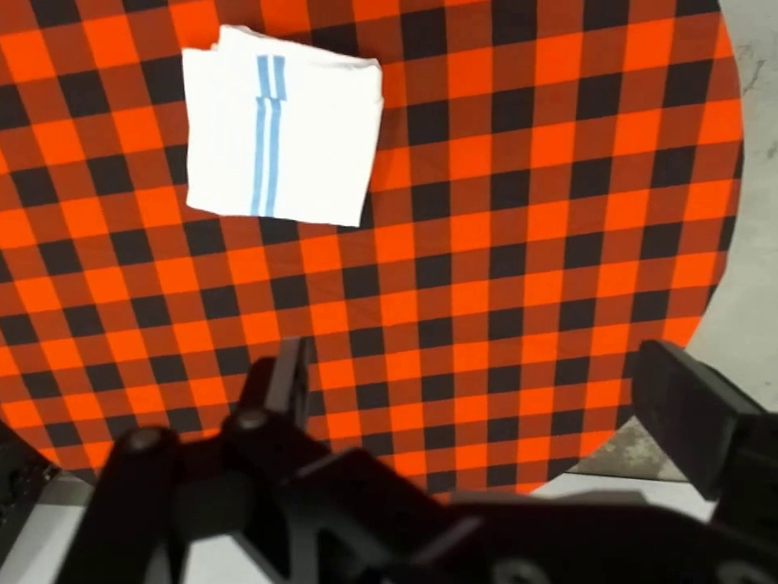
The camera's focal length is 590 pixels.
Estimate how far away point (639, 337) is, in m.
0.684
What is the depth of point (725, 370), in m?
1.535
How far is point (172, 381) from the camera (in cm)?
72.4
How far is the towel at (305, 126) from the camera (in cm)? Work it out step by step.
Real span ≈ 17.2 cm
Edges: (188, 117), (378, 133)
Span in the image = √((378 − 188)² + (133 − 117)²) = 191 px
Distance from the camera = focal length × real span / span in the image = 590 × 17.2 / 191 = 53.1 cm
